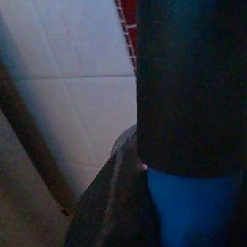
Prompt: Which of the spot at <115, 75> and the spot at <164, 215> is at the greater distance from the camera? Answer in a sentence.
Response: In this photo, of the spot at <115, 75> and the spot at <164, 215>, the more distant one is the spot at <115, 75>.

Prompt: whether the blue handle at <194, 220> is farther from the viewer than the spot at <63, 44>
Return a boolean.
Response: false

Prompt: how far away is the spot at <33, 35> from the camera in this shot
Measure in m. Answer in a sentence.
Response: The scene depth at the spot at <33, 35> is 0.587 meters.

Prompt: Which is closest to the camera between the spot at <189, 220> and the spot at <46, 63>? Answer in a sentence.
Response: Between the spot at <189, 220> and the spot at <46, 63>, the one closer to the camera is the spot at <189, 220>.

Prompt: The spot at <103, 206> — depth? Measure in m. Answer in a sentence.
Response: The spot at <103, 206> lies at roughly 0.060 meters from the camera.

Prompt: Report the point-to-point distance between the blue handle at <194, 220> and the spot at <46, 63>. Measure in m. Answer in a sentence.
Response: Measured in 3D, the distance from the blue handle at <194, 220> to the spot at <46, 63> is 0.595 meters.

